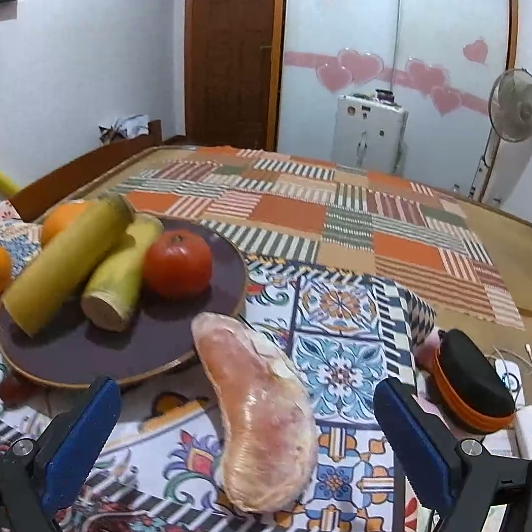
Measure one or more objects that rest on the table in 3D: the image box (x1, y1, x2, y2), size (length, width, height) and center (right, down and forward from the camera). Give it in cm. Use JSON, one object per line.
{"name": "peeled pomelo segment", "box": [191, 313, 317, 512], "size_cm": [9.6, 4.6, 3.9], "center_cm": [-0.4, 6.9, 13.8]}

